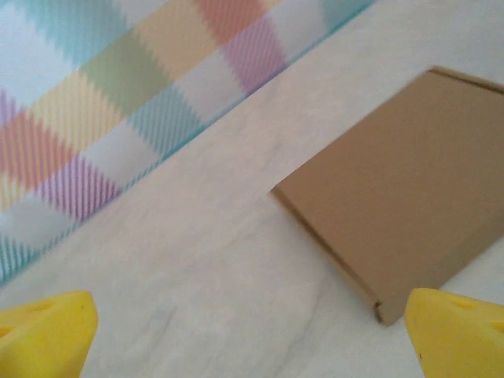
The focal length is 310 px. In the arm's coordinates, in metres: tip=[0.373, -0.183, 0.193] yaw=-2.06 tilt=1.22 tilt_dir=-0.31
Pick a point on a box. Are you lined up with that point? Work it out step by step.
Box: pixel (402, 198)
Where the gripper would land if lowered vertically: below the image
Gap right in the image ≈ 0.069 m
Gap up in the image ≈ 0.115 m
Image right, in the arm's axes = (cos(yaw), sin(yaw)) = (cos(-2.06), sin(-2.06)) = (-0.470, -0.883)
Image up, in the arm's axes = (-sin(yaw), cos(yaw)) = (0.883, -0.470)
Move = gap right × image right + gap up × image up = 0.069 × (-0.470, -0.883) + 0.115 × (0.883, -0.470) = (0.069, -0.115) m
Goal = tip + move = (0.373, -0.183) + (0.069, -0.115) = (0.442, -0.298) m
Length of the move = √(0.069² + (-0.115)²) = 0.134 m
Lined up (within 0.02 m)? 0.134 ≥ 0.02, so no
